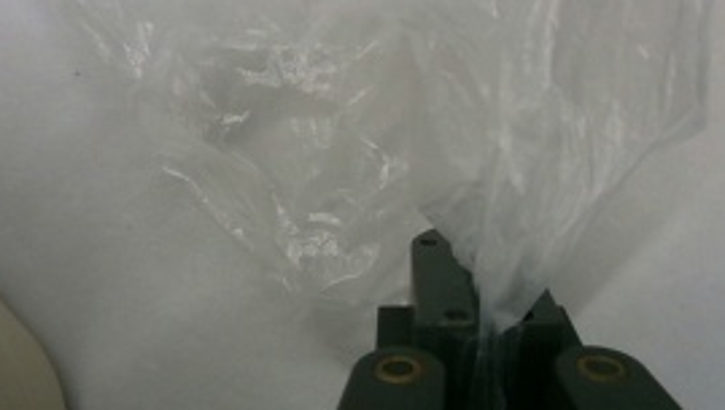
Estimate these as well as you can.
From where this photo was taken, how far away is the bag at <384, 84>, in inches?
3.8 inches.

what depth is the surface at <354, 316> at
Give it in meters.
0.092 meters.

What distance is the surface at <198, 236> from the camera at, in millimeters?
116 millimeters.

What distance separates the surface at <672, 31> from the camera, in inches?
3.8 inches.

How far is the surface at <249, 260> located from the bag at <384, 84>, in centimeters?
4.0 centimeters.

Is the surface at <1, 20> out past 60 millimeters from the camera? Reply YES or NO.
YES.

